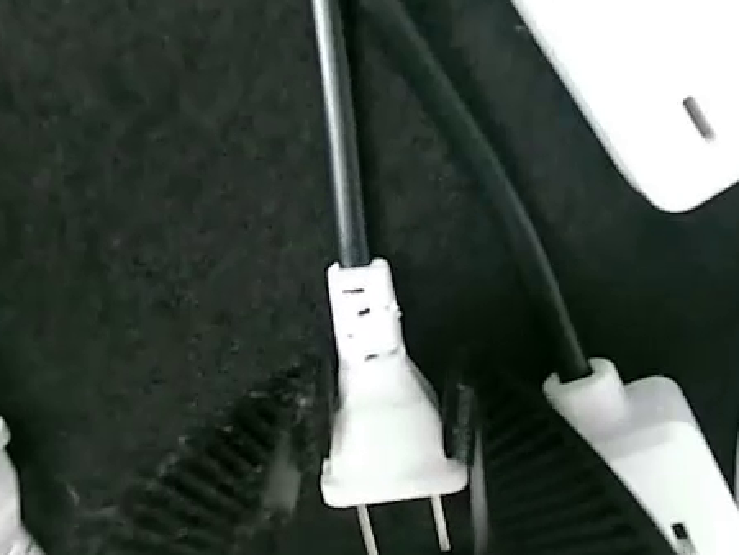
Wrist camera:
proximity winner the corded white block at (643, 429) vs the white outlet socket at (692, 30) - The white outlet socket
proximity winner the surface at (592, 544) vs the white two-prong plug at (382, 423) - The surface at (592, 544)
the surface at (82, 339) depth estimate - 122 mm
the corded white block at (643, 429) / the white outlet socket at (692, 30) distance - 58 mm
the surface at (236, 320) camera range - 119 mm
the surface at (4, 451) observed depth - 129 mm
